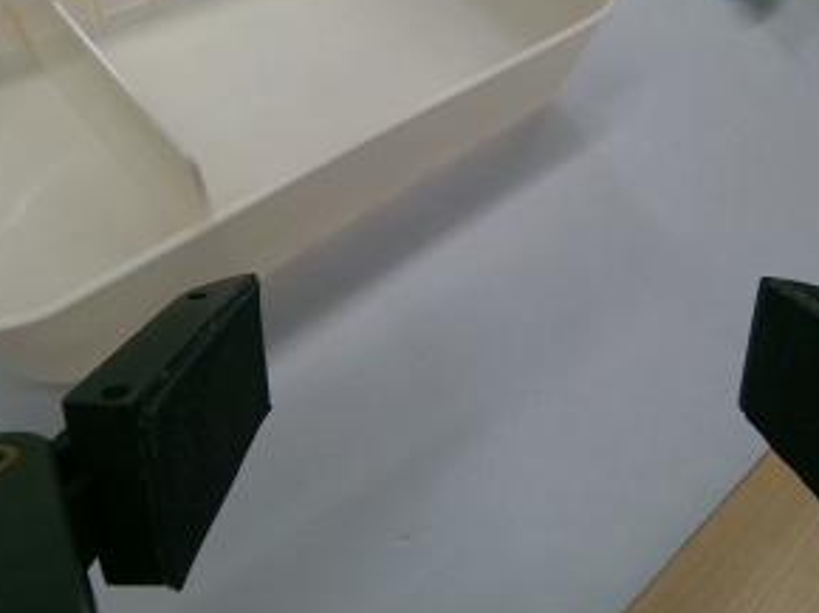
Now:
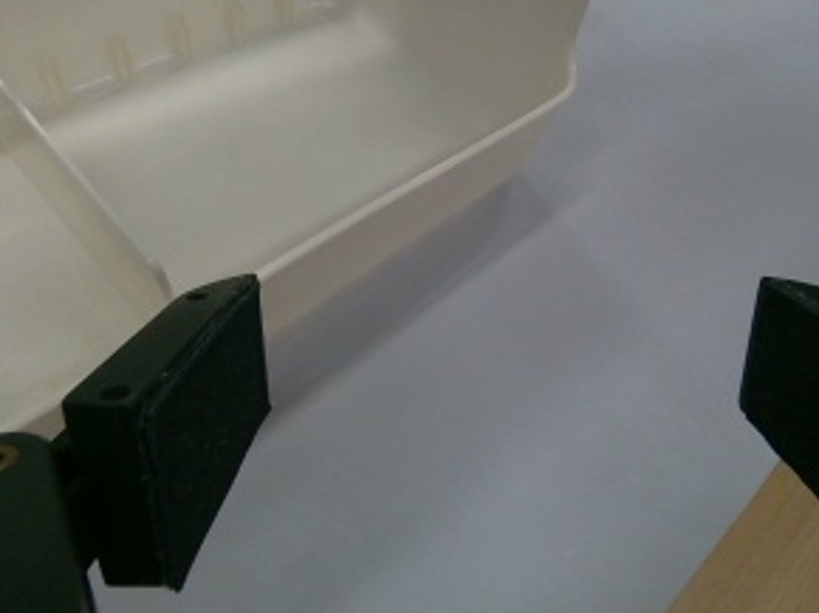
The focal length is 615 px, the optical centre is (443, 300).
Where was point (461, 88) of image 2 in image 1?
[497, 14]
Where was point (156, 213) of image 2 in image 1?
[191, 133]
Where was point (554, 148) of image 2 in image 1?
[592, 77]
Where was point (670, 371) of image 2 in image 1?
[707, 300]
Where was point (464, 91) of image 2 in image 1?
[500, 17]
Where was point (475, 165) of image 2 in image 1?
[511, 81]
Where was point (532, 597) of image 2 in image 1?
[560, 511]
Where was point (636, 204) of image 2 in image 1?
[676, 135]
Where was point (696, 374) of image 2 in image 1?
[733, 304]
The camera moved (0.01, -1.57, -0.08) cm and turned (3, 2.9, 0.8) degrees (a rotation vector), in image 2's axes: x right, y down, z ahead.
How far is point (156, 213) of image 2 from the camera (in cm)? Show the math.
In image 1: (191, 133)
Lens distortion: small
Without the rotation = (191, 133) rotated by (-3, -2.9, -0.8) degrees = (155, 168)
Disparity in y = 168 − 213 = -45 px
Pixels from centre = 168 − 300 = -132 px
Depth = (focal length × move down − pixels from centre × move ahead) / disparity = (615 × (-1.57) − (-132) × (-0.08)) / (-45) = (-965.55 − 10.56) / (-45) = -976.11 / (-45) = 21.7 cm
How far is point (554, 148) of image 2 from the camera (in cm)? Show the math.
In image 1: (592, 77)
Lens distortion: small
Without the rotation = (592, 77) rotated by (-3, -2.9, -0.8) degrees = (554, 113)
Disparity in y = 113 − 148 = -35 px
Pixels from centre = 113 − 300 = -187 px
Depth = (focal length × move down − pixels from centre × move ahead) / disparity = (615 × (-1.57) − (-187) × (-0.08)) / (-35) = (-965.55 − 14.96) / (-35) = -980.51 / (-35) = 28.0 cm
